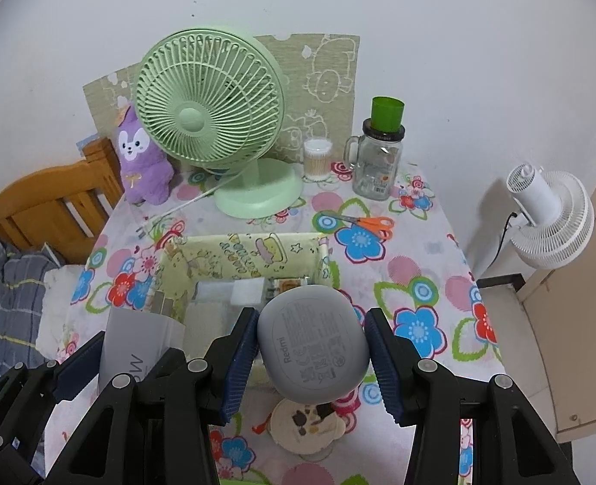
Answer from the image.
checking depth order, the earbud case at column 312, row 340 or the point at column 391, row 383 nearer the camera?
the point at column 391, row 383
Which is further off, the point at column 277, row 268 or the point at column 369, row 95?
the point at column 369, row 95
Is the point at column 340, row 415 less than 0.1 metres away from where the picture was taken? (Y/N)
N
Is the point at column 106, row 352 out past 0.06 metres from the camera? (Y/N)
Y
